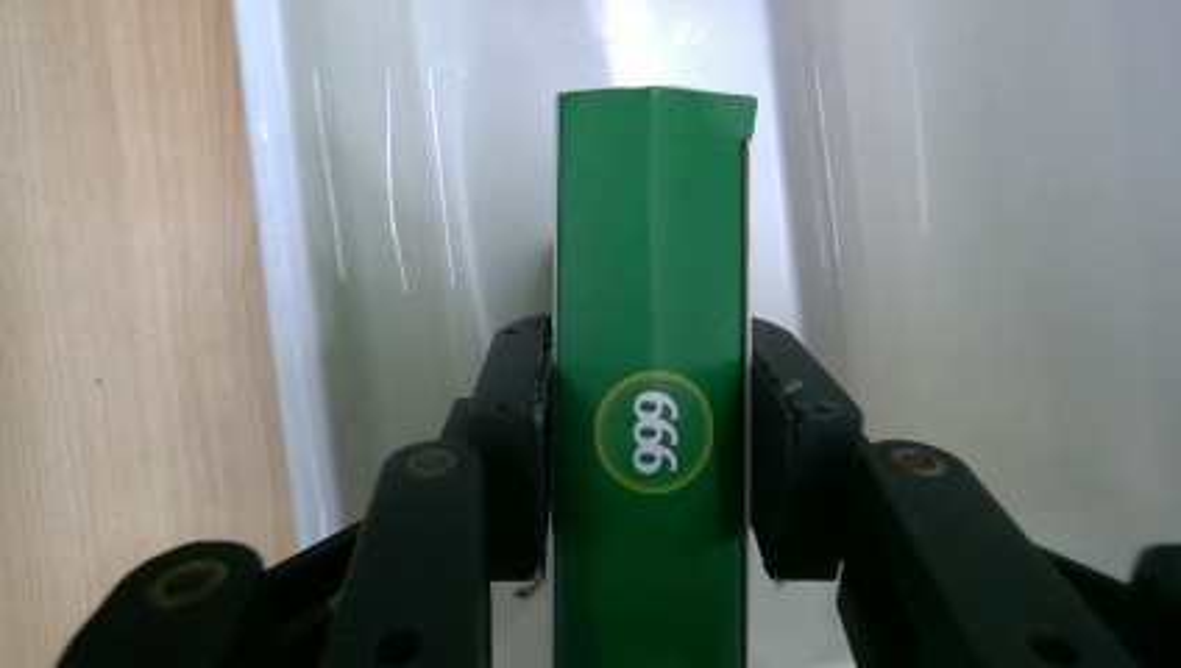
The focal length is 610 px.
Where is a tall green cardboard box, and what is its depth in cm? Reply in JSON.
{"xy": [650, 533], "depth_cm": 8.4}
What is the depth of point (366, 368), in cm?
21.8
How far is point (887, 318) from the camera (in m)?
0.240
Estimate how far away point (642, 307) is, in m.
0.083
